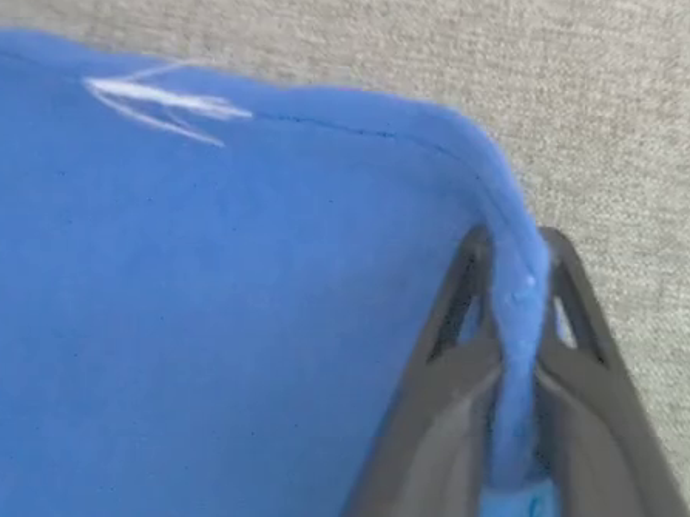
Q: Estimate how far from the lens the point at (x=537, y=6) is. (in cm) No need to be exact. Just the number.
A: 13
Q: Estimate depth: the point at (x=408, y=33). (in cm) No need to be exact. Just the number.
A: 13
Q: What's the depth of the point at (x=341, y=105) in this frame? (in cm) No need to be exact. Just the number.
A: 13
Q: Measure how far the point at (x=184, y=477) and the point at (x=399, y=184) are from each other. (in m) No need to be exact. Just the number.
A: 0.06
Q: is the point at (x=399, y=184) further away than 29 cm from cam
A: No.
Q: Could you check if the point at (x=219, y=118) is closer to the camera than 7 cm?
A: No.
